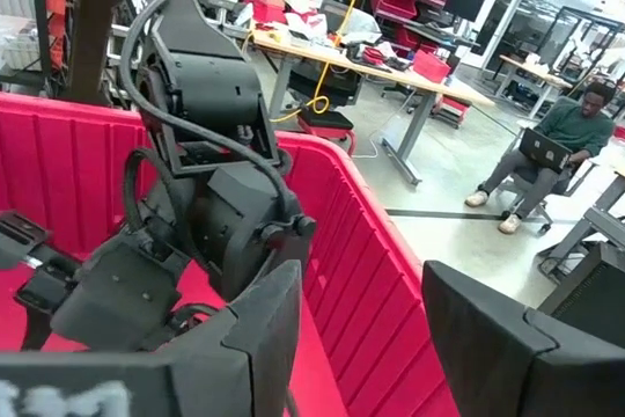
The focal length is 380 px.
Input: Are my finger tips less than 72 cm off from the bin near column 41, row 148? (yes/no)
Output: yes
